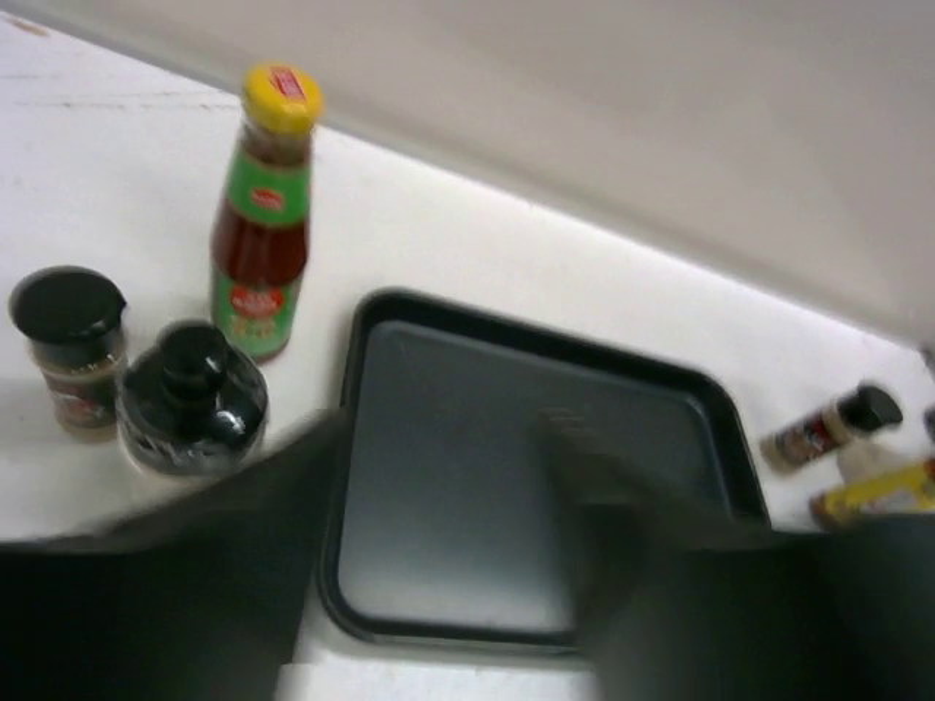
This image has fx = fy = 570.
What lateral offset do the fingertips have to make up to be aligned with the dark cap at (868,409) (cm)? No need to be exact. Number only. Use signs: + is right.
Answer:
32
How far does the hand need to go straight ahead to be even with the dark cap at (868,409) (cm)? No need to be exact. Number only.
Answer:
16
